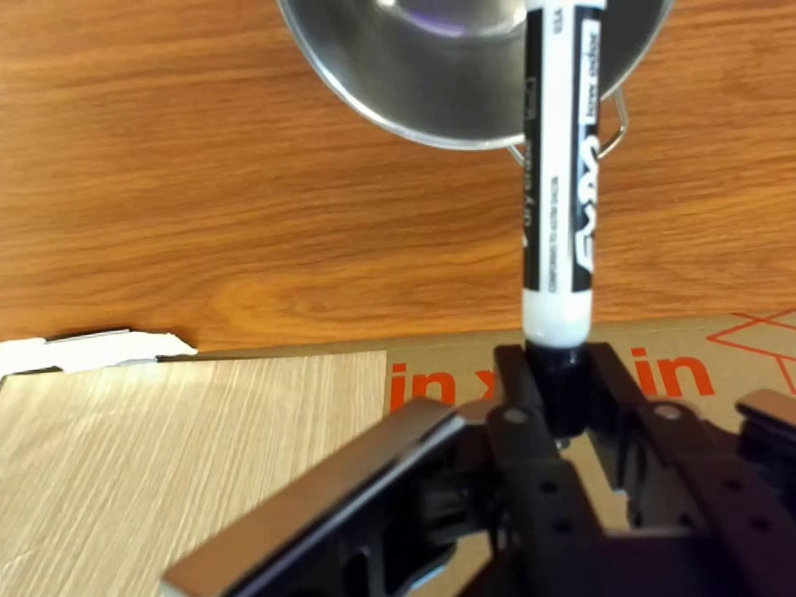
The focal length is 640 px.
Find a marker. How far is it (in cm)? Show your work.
Location: (545, 314)
Endpoints: (524, 172), (597, 174)
Span in the image = sqrt((597 - 524)^2 + (174 - 172)^2) = 73 px
Real span: about 1.7 cm
Distance = focal length * real span / span in the image = 640 * 1.7 / 73 = 14.9 cm
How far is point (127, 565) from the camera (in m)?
0.283
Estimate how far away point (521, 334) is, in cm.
33.5
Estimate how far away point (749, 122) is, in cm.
25.1
